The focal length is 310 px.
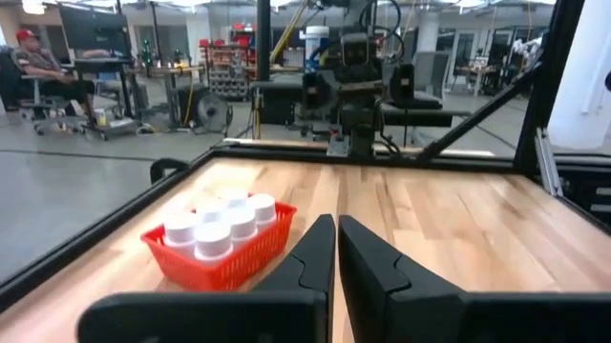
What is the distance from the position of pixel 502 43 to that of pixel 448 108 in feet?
12.992

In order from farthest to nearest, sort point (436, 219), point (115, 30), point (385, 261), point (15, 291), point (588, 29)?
point (115, 30) > point (588, 29) > point (436, 219) > point (15, 291) > point (385, 261)

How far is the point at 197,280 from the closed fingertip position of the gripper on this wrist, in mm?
253

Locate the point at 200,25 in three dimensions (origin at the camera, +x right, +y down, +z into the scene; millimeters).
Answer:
(-1543, -2155, 4421)

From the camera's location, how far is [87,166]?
10.035 feet

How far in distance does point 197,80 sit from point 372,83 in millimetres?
4509

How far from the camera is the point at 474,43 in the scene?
13.411ft

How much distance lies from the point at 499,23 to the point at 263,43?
4.256m

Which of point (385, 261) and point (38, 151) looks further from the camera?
point (38, 151)

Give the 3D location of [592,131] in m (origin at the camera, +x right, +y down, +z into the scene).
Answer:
(2.869, -0.441, 3.088)

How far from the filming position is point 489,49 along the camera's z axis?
4107 millimetres

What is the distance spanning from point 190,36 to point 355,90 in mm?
4683

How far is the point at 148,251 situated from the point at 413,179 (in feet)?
1.668

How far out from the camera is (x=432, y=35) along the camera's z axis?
4.073 meters

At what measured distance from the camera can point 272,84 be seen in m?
1.089

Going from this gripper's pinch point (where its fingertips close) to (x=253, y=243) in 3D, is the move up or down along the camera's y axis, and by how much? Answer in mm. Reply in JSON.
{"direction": "down", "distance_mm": 57}

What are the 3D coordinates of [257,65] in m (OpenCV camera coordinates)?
(-0.184, -0.397, 1.118)

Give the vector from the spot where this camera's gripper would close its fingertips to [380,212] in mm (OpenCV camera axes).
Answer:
(110, 45, 405)

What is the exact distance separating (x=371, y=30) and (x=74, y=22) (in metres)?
4.015

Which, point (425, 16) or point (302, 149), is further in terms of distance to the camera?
point (425, 16)

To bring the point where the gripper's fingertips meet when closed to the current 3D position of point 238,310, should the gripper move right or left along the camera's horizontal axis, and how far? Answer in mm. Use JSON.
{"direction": "left", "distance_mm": 18}

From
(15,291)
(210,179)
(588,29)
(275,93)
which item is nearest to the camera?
(15,291)

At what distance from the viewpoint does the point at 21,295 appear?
0.323 meters

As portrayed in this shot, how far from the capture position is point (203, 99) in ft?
13.480

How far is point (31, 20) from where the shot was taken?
3.792 m

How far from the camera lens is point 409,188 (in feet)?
2.001

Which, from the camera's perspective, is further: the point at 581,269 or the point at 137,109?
the point at 137,109
